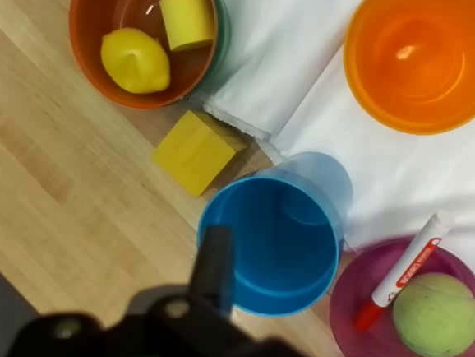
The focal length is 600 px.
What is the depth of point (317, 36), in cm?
46.5
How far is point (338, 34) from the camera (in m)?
0.47
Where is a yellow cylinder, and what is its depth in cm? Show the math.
Pixel: (187, 20)
Endpoints: (164, 24), (214, 17)
Span in pixels = sqrt((214 - 164)^2 + (24 - 17)^2) = 50 px
Real span ≈ 3.8 cm
Distance from the camera = focal length * real span / span in pixels = 600 * 3.8 / 50 = 45.6 cm
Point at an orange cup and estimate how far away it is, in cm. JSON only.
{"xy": [426, 52], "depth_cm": 35.6}
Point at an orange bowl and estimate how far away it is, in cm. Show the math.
Pixel: (97, 24)
Endpoints: (69, 35), (218, 14)
Span in pixels = sqrt((218 - 69)^2 + (35 - 14)^2) = 150 px
Real span ≈ 11.6 cm
Distance from the camera = focal length * real span / span in pixels = 600 * 11.6 / 150 = 46.4 cm
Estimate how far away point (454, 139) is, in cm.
47.4
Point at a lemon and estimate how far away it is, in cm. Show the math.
Pixel: (137, 62)
Endpoints: (101, 61), (169, 61)
Span in pixels = 169 - 101 = 68 px
Real span ≈ 5.2 cm
Distance from the camera = focal length * real span / span in pixels = 600 * 5.2 / 68 = 45.9 cm
